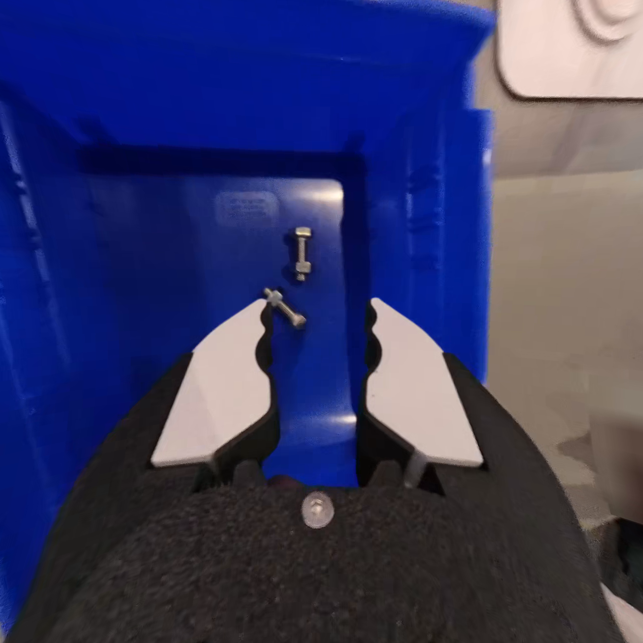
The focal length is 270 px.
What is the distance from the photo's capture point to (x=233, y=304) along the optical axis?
7.83 inches

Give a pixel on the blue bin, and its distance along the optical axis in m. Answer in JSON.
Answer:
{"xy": [173, 278], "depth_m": 0.186}

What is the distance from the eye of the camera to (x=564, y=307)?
283 mm

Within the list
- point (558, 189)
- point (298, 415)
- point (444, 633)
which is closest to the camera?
point (444, 633)

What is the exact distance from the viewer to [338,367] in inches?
8.95

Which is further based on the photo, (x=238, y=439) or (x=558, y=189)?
(x=558, y=189)

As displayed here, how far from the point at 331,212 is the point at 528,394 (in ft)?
0.925

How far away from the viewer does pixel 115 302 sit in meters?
0.179

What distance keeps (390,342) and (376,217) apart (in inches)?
5.46

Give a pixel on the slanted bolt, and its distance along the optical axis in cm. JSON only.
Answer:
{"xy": [284, 307], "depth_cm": 19.5}

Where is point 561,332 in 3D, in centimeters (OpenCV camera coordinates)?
(25.6, 1.2, 28.8)

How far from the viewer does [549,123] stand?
0.801ft

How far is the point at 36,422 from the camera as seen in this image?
116 mm

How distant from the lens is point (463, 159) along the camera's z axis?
0.424ft

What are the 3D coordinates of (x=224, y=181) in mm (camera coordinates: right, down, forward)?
(-67, -96, 185)

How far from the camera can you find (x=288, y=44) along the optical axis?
111 millimetres

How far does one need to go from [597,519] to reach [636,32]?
542mm

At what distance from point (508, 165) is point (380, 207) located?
14.3cm

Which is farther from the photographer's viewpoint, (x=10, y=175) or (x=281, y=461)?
(x=281, y=461)
